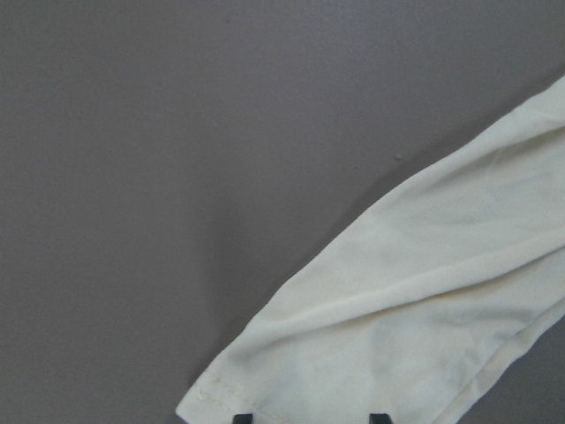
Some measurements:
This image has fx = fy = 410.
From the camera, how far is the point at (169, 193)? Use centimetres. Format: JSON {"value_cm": 16.7}
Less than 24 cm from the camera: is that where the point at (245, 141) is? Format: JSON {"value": true}
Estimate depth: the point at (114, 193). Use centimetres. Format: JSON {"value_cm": 16.2}
